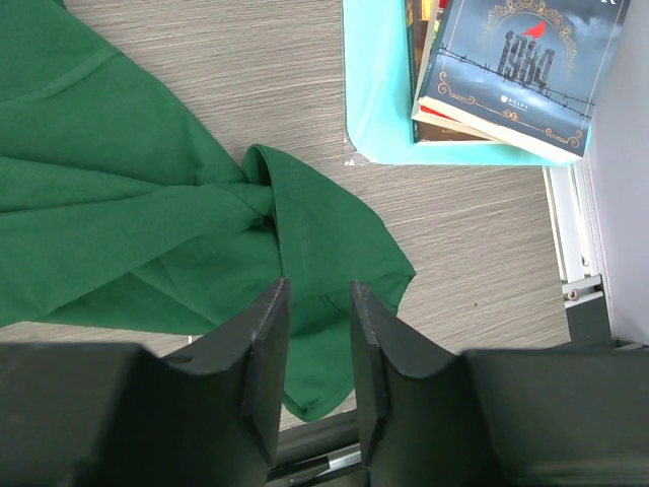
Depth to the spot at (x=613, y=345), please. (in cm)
approx. 43 cm
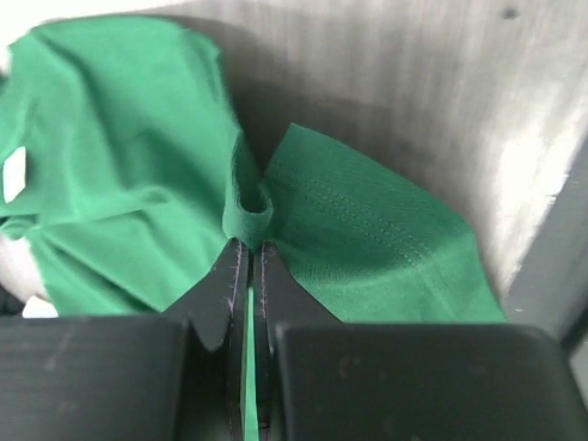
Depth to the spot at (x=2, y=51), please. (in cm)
approx. 30 cm
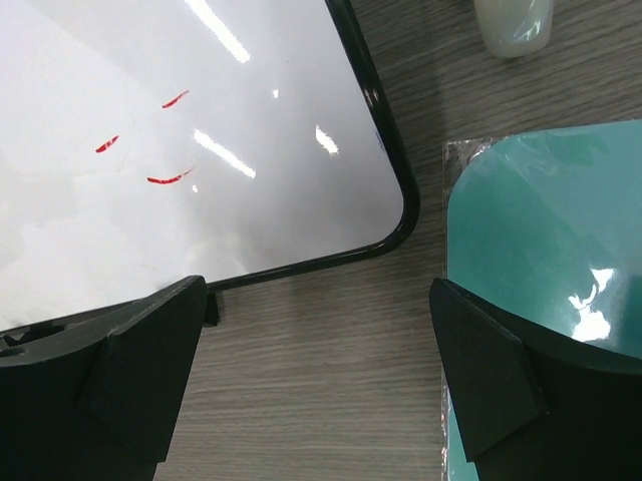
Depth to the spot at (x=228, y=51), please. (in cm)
approx. 12 cm
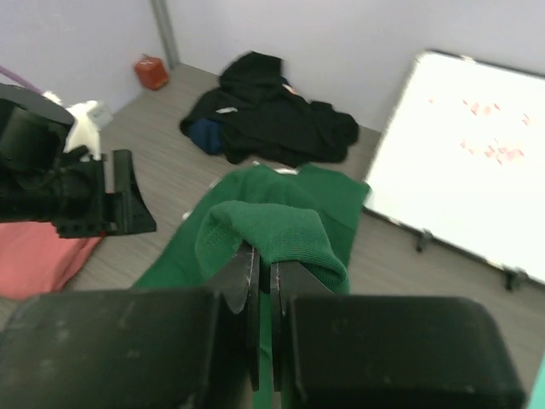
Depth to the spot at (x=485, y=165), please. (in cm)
approx. 53 cm
